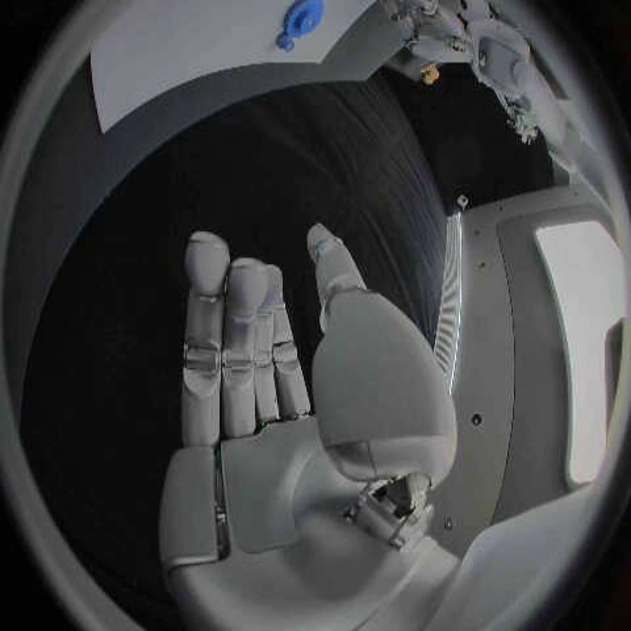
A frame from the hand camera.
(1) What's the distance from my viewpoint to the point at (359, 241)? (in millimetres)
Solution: 950
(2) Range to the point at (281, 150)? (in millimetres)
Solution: 659
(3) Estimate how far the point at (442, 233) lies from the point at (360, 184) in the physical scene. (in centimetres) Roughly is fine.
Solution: 186
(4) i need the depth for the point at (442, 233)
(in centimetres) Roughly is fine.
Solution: 201
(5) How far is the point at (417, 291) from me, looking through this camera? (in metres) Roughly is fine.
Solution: 1.34
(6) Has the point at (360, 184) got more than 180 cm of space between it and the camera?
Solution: No.
